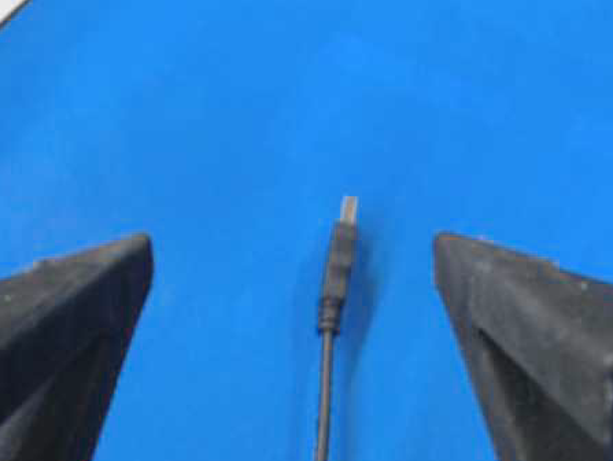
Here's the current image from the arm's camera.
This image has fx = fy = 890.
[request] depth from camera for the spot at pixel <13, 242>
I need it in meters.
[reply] Around 0.274 m.
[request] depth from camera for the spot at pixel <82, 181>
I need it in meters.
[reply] Around 0.291 m.
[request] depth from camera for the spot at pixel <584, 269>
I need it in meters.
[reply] Around 0.292 m.
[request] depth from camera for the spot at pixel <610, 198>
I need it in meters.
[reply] Around 0.312 m.
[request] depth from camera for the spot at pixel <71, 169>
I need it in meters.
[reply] Around 0.294 m.
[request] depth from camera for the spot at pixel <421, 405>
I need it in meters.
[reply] Around 0.256 m.
